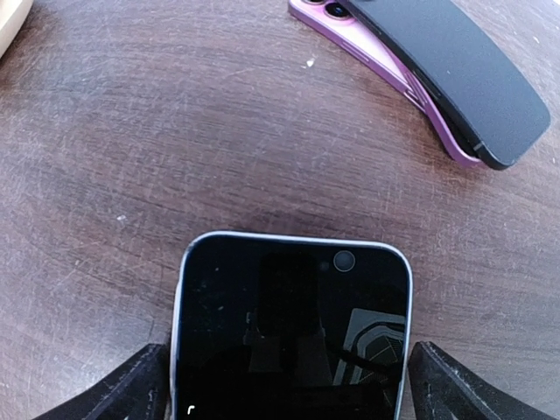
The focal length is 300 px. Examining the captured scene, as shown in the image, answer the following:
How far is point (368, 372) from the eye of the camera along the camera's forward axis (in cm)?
7.5

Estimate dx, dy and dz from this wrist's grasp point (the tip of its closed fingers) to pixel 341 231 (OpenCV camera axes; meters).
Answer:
(0.020, -0.046, 0.020)

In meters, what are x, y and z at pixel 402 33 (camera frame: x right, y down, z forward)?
(0.056, -0.082, 0.116)

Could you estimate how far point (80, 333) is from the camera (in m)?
0.10

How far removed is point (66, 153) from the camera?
0.381 ft

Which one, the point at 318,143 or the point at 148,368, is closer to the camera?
the point at 148,368

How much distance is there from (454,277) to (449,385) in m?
0.05

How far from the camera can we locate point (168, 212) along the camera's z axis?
111mm

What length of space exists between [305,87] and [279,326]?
0.10 metres

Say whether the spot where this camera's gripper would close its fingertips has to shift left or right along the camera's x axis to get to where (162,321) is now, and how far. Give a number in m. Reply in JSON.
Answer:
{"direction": "left", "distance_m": 0.047}

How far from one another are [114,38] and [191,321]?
0.17m

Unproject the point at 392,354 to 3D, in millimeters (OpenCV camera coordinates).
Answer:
(32, 43, 77)

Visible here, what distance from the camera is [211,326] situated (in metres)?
0.08

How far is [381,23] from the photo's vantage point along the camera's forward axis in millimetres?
118

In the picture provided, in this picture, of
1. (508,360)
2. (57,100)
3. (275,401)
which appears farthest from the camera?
(57,100)

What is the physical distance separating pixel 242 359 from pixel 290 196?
2.47 inches

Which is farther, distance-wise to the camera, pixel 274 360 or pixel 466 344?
pixel 466 344

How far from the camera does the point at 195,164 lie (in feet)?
0.38

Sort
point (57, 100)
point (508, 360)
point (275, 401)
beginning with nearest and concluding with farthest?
point (275, 401)
point (508, 360)
point (57, 100)

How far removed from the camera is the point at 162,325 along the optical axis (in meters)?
0.10

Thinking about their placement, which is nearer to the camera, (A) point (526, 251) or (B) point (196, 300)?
(B) point (196, 300)

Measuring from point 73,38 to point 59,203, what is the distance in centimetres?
12.0

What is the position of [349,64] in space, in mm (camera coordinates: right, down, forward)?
(33, -72, 135)

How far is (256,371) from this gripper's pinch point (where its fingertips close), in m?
0.02

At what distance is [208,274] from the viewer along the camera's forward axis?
0.268 ft

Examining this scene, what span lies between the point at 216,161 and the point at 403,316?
89 mm

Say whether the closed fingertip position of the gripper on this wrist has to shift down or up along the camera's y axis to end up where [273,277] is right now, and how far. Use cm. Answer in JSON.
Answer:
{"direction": "up", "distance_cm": 3.5}
